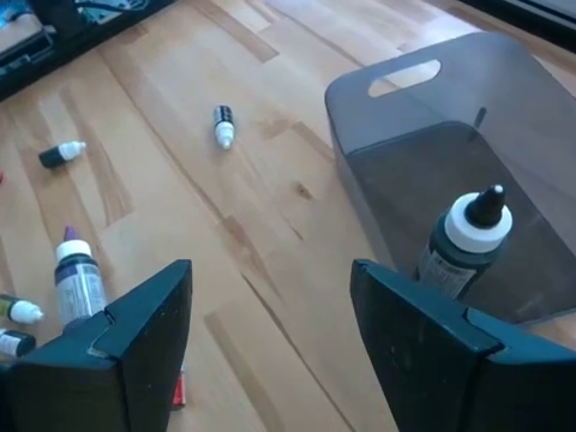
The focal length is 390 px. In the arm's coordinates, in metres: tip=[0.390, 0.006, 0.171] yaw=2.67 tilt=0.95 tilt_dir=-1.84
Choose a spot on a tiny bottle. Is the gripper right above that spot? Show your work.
Tiny bottle: at (9, 306)
Where the gripper would land: (334, 384)
Gap right in the picture ≈ -0.253 m
Gap up in the picture ≈ 0.062 m
Picture right, in the arm's axes = (cos(yaw), sin(yaw)) = (cos(2.67), sin(2.67)) = (-0.891, 0.454)
Picture up, in the arm's axes = (-sin(yaw), cos(yaw)) = (-0.454, -0.891)
Move = gap right · picture right + gap up · picture up = -0.253 · (-0.891, 0.454) + 0.062 · (-0.454, -0.891) = (0.197, -0.170) m
Target = tip + move = (0.390, 0.006) + (0.197, -0.170) = (0.587, -0.164) m
Length of the move = √(0.197² + (-0.170)²) = 0.260 m
Lined up (within 0.02 m)? 0.260 ≥ 0.02, so no
